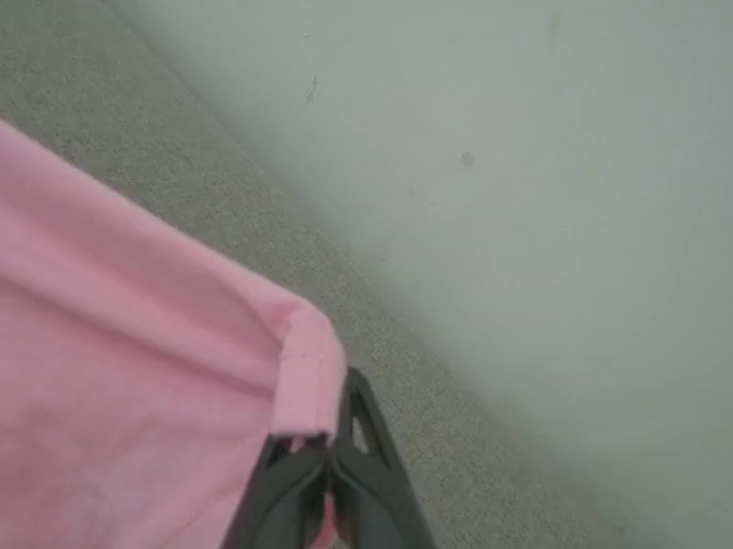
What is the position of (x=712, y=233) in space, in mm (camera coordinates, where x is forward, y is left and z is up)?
(287, -176, 20)

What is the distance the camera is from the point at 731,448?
331 millimetres

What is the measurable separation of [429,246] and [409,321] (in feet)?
0.245

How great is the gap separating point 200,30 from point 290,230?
0.739 ft

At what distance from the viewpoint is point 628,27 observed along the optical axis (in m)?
0.267

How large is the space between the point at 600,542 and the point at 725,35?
0.255m

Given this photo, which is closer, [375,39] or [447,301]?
[375,39]

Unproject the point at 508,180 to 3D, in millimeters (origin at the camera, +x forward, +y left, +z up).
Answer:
(338, -85, 57)

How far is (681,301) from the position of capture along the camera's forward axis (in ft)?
1.020

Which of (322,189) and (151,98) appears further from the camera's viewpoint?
(322,189)

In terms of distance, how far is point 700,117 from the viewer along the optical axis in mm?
267

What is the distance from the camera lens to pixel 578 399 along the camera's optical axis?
38.3 centimetres

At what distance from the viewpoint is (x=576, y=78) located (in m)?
0.290

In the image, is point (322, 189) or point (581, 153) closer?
point (581, 153)

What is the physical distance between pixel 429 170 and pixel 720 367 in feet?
0.684

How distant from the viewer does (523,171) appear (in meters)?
0.331

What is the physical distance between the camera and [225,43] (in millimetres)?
422

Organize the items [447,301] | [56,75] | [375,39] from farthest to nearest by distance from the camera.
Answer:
[447,301], [375,39], [56,75]

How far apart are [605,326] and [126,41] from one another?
0.348 metres

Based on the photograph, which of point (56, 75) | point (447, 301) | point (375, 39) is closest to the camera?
point (56, 75)

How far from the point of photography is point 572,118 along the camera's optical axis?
0.301 metres

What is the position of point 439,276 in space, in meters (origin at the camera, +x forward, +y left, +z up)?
(0.406, -0.053, -0.002)

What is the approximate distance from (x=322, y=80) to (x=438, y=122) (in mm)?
93
